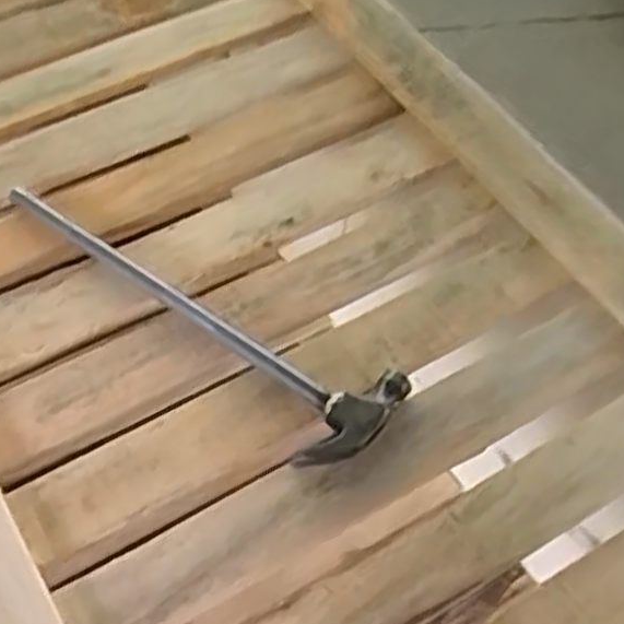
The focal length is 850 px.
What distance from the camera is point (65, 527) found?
0.58 m

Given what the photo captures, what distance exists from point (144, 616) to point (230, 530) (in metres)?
0.08

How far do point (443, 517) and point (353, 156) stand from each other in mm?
370

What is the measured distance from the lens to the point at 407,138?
846mm

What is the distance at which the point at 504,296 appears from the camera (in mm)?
747

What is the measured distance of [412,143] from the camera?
2.752 ft

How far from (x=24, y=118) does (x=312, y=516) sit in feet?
1.57

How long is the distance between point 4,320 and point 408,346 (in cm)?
32.5

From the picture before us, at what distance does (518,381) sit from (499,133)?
0.857 feet

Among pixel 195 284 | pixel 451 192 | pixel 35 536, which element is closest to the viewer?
pixel 35 536

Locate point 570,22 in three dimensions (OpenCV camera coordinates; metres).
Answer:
(0.666, -0.750, 2.318)

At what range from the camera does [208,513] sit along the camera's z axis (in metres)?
0.60

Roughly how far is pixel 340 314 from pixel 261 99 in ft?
0.89

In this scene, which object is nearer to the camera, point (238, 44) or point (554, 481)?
point (554, 481)

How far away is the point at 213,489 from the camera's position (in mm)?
612

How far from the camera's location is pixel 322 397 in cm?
64.8

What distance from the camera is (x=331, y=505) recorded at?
61.5 centimetres

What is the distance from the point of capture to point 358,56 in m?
0.90

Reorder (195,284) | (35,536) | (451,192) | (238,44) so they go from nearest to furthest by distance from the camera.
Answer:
(35,536) < (195,284) < (451,192) < (238,44)

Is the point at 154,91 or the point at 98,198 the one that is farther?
the point at 154,91

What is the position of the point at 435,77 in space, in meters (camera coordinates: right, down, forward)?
(0.120, -0.230, 0.862)

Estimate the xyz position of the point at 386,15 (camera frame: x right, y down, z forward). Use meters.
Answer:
(0.075, -0.306, 0.905)

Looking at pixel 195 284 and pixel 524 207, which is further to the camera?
pixel 524 207
